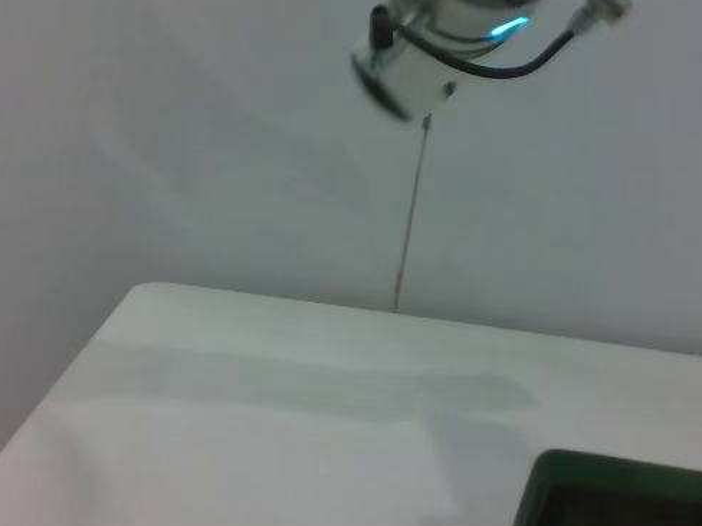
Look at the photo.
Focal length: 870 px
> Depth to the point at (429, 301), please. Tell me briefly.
The point at (429, 301) appears at a camera distance of 73.8 centimetres.
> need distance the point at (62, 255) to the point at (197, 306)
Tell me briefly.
Taking depth into account, the point at (62, 255) and the point at (197, 306) are 13.6 centimetres apart.
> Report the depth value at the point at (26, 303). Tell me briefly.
In camera coordinates, the point at (26, 303) has a depth of 73.3 centimetres.
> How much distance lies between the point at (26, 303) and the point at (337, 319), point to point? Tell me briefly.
The distance of the point at (26, 303) from the point at (337, 319) is about 26.1 centimetres.
